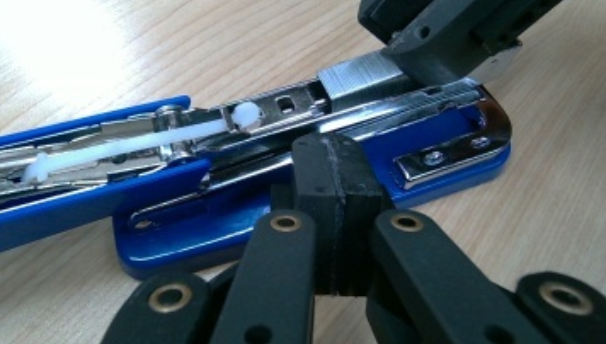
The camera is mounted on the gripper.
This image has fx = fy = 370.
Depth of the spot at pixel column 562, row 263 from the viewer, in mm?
119 mm.
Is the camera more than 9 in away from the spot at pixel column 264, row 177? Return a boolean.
False
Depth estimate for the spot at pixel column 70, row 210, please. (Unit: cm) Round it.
8 cm.
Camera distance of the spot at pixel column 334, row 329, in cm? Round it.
10 cm.
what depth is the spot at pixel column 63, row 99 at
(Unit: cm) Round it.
14 cm.
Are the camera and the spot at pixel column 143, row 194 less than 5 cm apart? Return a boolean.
False
